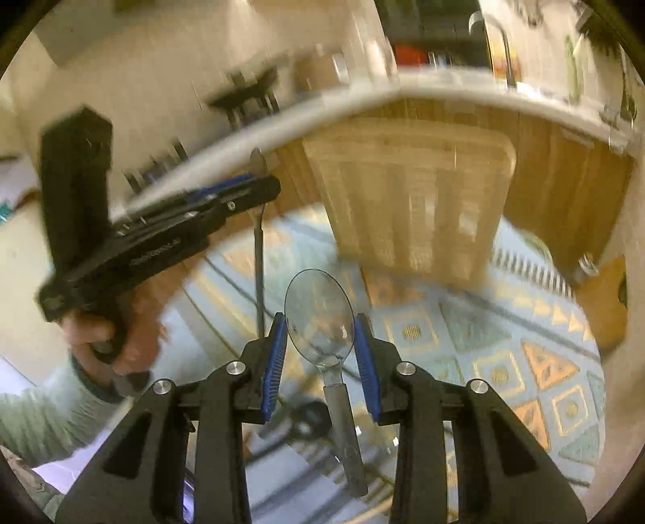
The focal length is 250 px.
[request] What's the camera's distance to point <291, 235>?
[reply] Approximately 14.9 inches
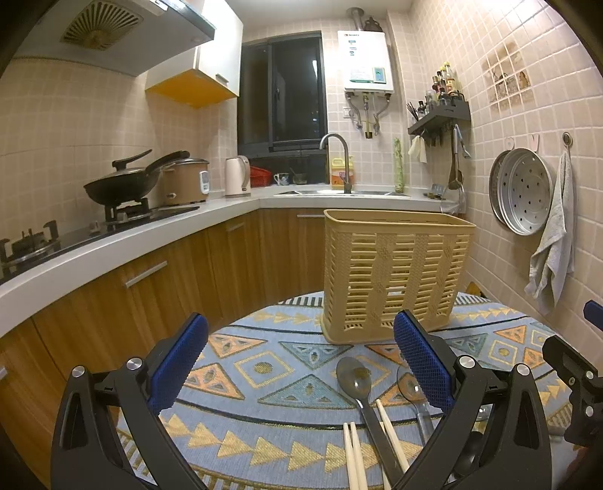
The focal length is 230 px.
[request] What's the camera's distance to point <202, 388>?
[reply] Approximately 7.3 inches
